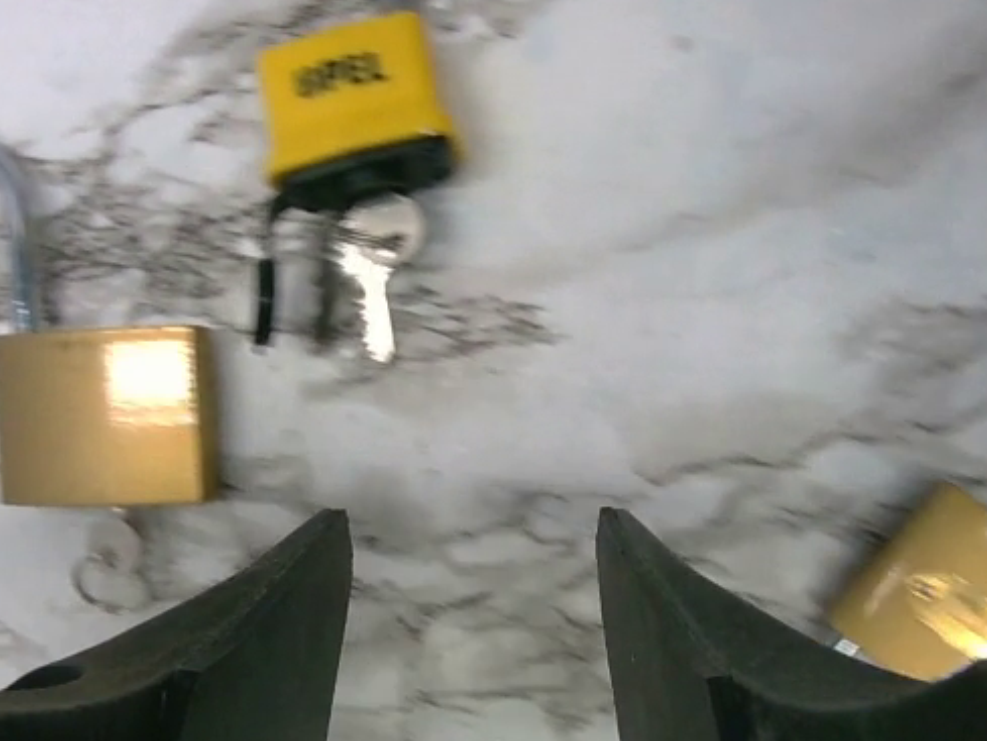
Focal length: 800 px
- How close are the fingertips to the yellow-cased lock at 354,91, distance-wise (cm)? Roughly is fine.
- 11 centimeters
- What is the separation between the fingertips and the key at 110,570 (cm)? Roughly is fine.
- 15 centimeters
- 8 centimeters forward along the gripper axis — would that still leave it short of the brass padlock at 103,416? Yes or no?
- No
- In this wrist-cam shot, is the brass padlock at 103,416 on the left or the right side of the fingers?
- Left
